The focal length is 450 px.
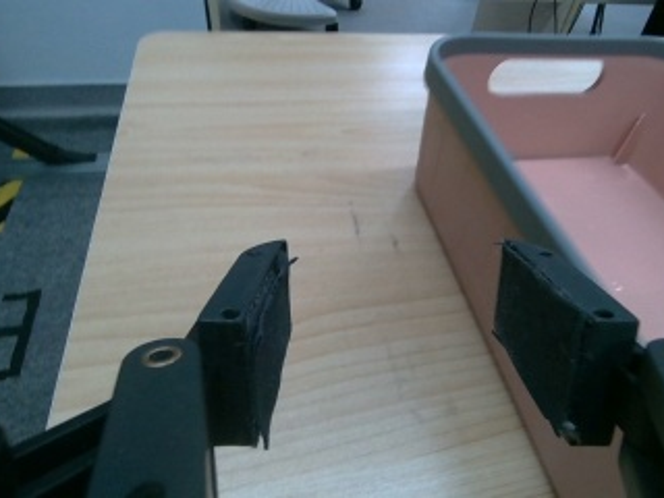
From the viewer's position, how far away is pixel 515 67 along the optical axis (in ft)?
1.451

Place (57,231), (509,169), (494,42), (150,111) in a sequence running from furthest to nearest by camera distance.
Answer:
(57,231) > (150,111) > (494,42) > (509,169)

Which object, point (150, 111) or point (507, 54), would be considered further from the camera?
point (150, 111)

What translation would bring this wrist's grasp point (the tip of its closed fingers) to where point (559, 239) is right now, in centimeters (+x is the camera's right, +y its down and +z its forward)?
(6.3, -1.1, 3.5)

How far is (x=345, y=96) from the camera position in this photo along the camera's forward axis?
380mm

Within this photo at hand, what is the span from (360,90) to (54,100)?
122.8 cm

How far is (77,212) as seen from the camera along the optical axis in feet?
3.495

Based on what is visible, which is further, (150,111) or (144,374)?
(150,111)

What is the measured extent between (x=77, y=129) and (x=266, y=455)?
4.471ft

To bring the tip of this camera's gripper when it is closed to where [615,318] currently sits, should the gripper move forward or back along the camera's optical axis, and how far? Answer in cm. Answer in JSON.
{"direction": "back", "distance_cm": 4.5}

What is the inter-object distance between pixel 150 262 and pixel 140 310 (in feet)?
0.102

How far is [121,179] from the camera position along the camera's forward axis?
29.1 cm

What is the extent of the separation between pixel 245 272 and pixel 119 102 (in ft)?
4.760

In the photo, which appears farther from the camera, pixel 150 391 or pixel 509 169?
pixel 509 169

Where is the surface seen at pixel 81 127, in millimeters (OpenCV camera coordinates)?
(-704, -343, 1287)

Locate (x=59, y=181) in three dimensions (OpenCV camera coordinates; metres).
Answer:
(-0.676, -0.168, 1.135)

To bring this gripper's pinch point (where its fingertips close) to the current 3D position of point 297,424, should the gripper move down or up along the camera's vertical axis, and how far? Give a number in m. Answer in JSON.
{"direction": "down", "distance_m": 0.066}

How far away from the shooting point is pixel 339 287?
0.790ft

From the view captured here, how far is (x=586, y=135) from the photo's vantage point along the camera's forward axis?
0.322 m

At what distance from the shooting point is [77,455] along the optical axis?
2.51 inches

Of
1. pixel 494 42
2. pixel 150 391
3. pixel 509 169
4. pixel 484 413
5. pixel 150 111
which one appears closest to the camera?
pixel 150 391

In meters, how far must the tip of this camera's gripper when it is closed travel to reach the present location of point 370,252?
0.147

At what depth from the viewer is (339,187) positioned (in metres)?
0.297

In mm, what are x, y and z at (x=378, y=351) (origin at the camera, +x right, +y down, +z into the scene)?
(23, 49, 216)

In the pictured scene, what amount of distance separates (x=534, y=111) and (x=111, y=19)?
4.124ft

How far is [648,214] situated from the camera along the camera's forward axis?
0.296 meters

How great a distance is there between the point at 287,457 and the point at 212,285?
97 millimetres
